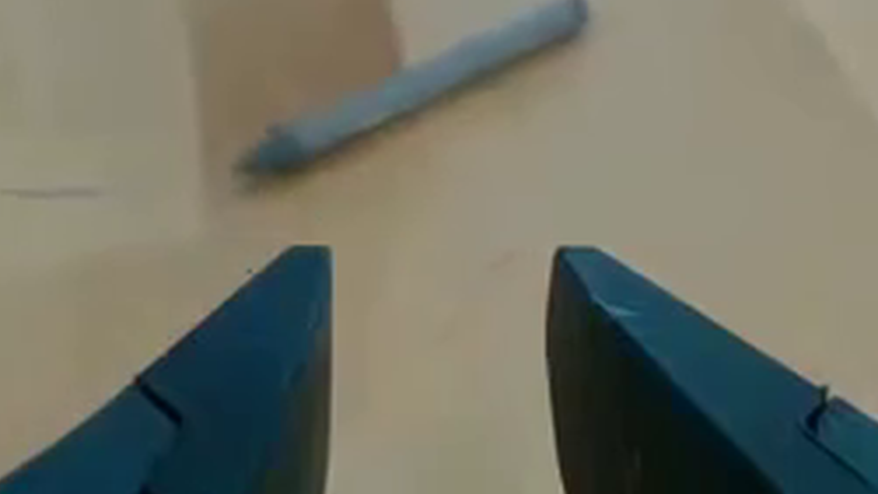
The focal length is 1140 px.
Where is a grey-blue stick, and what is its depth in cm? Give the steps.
Position in the image: (302, 141)
Endpoints: (243, 167), (584, 12)
Size in the image = √((584 - 243)² + (167 - 12)²) = 375 px
True size ≈ 8.5 cm
Depth = focal length × true size / size in the image = 1140 × 8.5 / 375 = 25.8 cm
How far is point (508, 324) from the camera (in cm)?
21.0
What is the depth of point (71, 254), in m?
0.228
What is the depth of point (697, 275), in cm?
21.4
